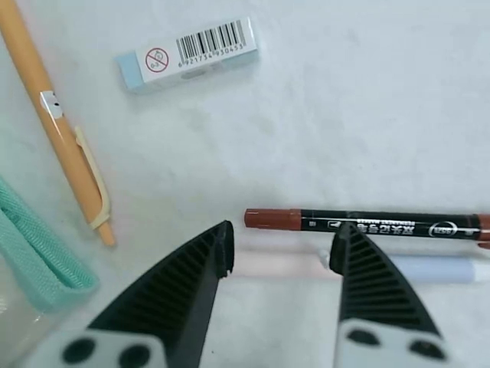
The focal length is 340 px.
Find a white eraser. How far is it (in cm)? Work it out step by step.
Location: (169, 61)
Edge pixels: (121, 74), (254, 37)
Span in the image = √((254 − 121)² + (74 − 37)²) = 138 px
Actual span ≈ 5.8 cm
Depth = focal length × actual span ÷ span in the image = 340 × 5.8 ÷ 138 = 14.3 cm
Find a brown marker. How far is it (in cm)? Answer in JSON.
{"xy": [446, 226], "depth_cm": 14.8}
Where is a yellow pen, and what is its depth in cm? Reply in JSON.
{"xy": [77, 161], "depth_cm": 16.0}
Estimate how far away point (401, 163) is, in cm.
15.5
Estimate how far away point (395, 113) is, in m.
0.153
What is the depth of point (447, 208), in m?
0.155
